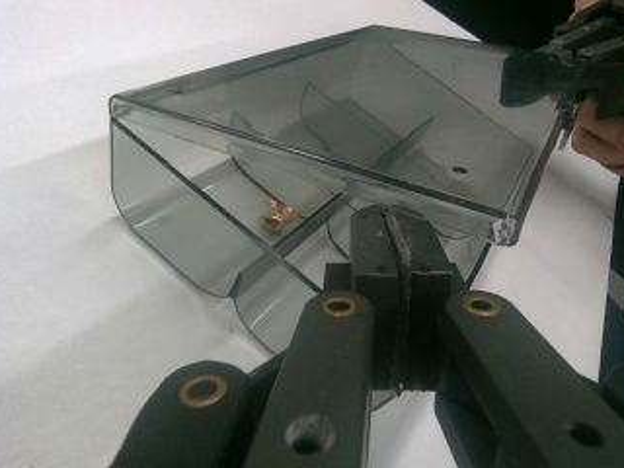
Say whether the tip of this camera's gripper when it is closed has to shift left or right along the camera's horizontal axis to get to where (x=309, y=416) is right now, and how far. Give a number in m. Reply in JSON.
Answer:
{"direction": "left", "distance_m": 0.018}

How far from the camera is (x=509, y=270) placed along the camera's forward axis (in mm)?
233

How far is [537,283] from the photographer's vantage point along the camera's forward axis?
234 mm

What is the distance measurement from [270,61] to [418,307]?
152mm

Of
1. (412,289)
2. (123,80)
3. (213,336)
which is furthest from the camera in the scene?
(123,80)

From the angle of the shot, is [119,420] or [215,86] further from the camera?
[215,86]

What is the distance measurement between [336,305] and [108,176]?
0.452 ft

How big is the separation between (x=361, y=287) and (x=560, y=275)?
21.8cm

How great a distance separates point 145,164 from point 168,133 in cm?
1.4

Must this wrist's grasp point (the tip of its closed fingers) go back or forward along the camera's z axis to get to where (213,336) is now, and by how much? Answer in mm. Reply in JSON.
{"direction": "forward", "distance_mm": 36}

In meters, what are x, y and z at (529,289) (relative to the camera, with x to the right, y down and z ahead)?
(0.122, 0.031, 0.228)

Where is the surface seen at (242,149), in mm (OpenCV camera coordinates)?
(-19, -24, 122)

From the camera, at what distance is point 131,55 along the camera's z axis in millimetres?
234

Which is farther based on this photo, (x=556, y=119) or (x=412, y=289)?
(x=556, y=119)

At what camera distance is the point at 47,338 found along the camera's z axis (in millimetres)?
131

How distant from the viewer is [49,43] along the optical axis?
0.216m

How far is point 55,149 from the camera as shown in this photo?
176mm

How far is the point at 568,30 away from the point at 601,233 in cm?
14.8

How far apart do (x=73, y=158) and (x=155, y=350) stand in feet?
0.294

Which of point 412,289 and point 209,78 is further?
point 209,78

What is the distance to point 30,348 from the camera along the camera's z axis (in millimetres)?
128

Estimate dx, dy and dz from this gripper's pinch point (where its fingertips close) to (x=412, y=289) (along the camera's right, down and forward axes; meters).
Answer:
(0.002, 0.003, -0.032)

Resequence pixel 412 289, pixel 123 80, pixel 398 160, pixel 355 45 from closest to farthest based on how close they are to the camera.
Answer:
pixel 412 289 < pixel 398 160 < pixel 123 80 < pixel 355 45

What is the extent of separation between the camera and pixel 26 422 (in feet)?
0.381

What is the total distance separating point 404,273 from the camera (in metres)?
0.083

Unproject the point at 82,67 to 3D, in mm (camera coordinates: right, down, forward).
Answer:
(-111, -82, 214)

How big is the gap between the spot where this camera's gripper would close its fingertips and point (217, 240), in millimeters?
52
